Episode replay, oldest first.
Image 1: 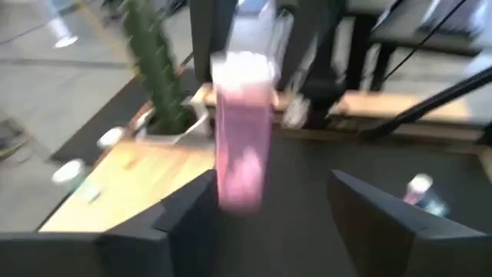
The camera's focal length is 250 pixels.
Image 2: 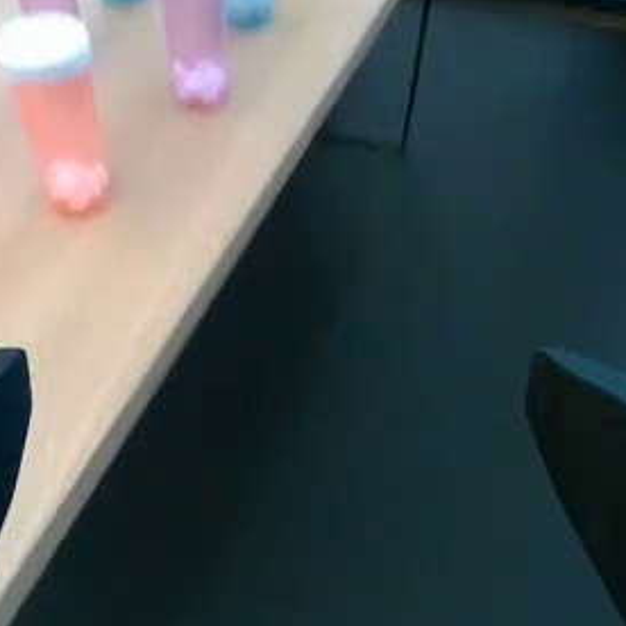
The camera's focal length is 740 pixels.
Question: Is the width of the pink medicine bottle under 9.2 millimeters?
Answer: Nope

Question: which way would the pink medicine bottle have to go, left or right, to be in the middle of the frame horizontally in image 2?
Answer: Right

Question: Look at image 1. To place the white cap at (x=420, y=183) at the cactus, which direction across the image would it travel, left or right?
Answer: Left

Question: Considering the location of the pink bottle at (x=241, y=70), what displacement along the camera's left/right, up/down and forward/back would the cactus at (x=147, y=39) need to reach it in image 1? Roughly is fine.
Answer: 152 millimeters right / 129 millimeters down / 288 millimeters back

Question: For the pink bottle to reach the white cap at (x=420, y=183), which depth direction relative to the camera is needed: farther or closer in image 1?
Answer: Farther

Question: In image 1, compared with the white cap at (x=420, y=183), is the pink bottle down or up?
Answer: Up

